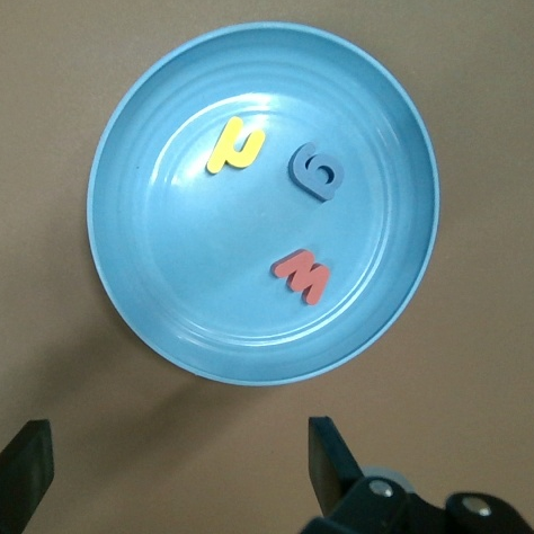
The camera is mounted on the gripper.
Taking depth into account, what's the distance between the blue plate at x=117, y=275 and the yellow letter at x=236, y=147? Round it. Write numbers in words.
Ten centimetres.

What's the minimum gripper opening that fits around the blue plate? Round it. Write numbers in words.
Twenty centimetres.

